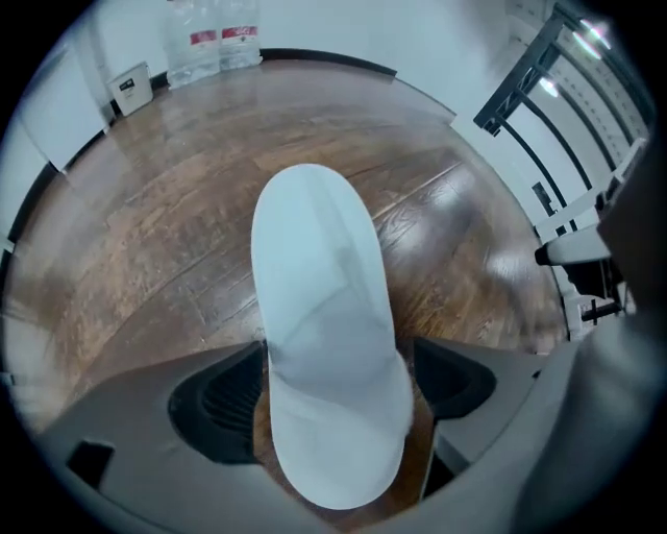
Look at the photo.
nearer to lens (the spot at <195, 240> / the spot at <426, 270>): spot at <195, 240>
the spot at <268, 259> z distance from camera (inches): 4.4
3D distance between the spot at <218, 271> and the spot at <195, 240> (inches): 1.7
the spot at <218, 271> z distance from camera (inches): 4.4
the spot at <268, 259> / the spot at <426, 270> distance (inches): 6.1
